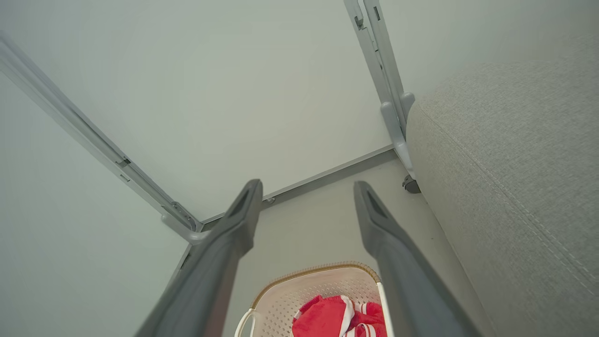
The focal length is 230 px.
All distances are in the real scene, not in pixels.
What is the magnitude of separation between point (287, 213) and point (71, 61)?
0.902 m

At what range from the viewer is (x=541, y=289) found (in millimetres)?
189

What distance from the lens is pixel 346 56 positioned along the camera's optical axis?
674 millimetres

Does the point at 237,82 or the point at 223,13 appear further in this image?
the point at 237,82

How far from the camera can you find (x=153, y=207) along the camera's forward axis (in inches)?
35.10

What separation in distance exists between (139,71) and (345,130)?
2.291ft

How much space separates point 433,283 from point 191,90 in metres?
0.839

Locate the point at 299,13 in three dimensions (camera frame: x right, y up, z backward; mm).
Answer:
(3, 422, -621)

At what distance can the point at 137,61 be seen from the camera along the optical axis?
2.301 feet

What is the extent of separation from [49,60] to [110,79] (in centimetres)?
20.6

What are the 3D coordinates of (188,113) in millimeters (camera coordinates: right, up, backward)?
(-383, 186, -793)

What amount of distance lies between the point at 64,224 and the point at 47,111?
1.187ft

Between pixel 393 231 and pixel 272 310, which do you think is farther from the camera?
pixel 272 310

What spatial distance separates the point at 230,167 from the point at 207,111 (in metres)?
0.232

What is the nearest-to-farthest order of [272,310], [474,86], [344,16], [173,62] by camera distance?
[474,86] → [272,310] → [344,16] → [173,62]

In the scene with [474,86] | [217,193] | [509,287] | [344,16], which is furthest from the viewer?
[217,193]

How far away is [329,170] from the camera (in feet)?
2.934

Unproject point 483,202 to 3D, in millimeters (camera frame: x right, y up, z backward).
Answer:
(215, -41, -261)

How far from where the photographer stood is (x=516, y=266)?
214 millimetres

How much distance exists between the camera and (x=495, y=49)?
2.077 feet

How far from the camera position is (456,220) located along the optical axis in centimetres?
32.3

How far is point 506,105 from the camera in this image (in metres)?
0.295
